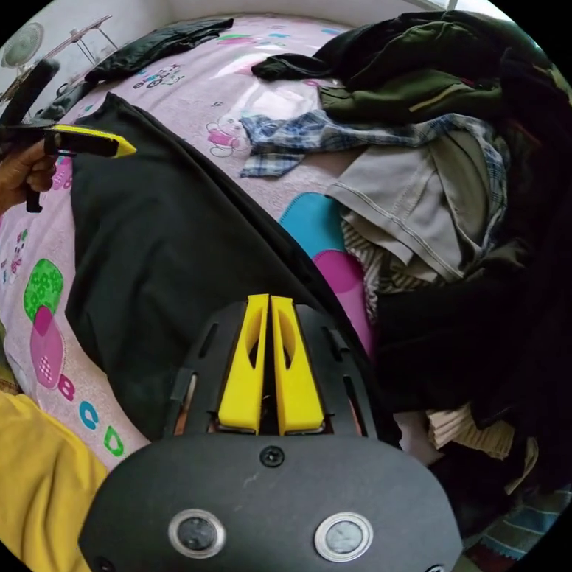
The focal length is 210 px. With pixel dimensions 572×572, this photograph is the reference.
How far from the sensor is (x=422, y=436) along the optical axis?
21.1cm

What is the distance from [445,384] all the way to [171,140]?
499mm

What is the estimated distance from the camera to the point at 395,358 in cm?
19.6

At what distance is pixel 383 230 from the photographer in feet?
0.703

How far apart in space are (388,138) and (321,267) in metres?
0.208

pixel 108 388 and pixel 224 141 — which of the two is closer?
pixel 108 388

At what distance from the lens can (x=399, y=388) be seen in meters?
0.200

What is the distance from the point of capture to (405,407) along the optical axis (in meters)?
0.200

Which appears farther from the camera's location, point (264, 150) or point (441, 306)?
point (264, 150)

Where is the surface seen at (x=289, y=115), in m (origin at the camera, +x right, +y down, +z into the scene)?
(0.013, -0.315, 0.308)

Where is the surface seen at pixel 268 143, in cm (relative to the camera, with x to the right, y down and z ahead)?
(-2.1, -20.6, 25.8)

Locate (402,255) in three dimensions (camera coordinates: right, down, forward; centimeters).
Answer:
(12.2, -3.3, 19.8)

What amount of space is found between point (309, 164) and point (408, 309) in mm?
241

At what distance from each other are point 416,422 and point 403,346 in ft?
0.463

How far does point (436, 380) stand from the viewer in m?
0.185

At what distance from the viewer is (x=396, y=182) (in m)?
0.215

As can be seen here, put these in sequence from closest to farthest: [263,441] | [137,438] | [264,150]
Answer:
[263,441] → [137,438] → [264,150]

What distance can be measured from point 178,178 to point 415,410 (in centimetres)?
43.5

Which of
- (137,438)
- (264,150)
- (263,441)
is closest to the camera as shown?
(263,441)

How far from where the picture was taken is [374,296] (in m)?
0.228

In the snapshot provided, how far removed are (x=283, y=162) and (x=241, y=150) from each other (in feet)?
0.240

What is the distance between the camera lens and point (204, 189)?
0.763 ft

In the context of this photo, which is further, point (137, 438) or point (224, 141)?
point (224, 141)
